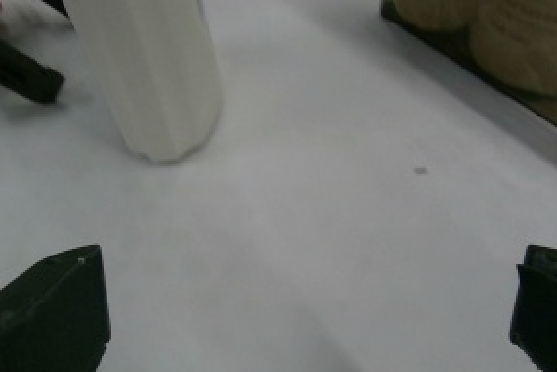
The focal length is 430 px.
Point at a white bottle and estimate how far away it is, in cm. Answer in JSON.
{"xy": [143, 36], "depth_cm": 17.2}
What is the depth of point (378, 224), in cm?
19.4
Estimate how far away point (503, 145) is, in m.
0.215
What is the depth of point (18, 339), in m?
0.061
